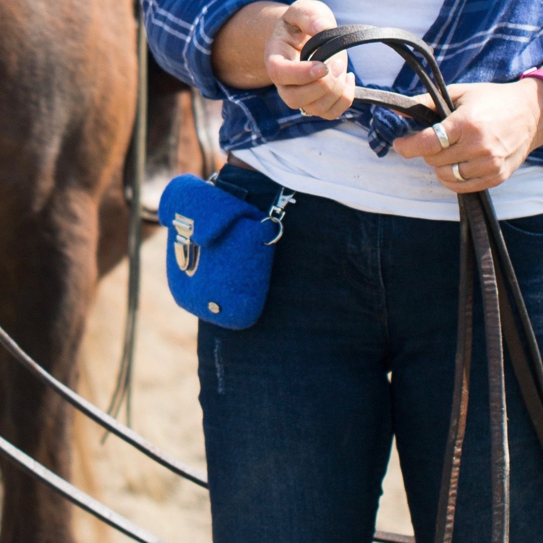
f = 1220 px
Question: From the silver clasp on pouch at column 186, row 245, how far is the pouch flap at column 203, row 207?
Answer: 4.8 centimeters

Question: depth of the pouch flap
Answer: 115.3 centimeters

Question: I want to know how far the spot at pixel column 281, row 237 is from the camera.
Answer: 114.1 centimeters

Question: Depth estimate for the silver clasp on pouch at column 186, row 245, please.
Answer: 118.0 centimeters

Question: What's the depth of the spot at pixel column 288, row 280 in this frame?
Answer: 113.3 centimeters

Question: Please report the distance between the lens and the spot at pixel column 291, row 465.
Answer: 112.3 centimeters

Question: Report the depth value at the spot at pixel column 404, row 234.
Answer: 108.3 centimeters

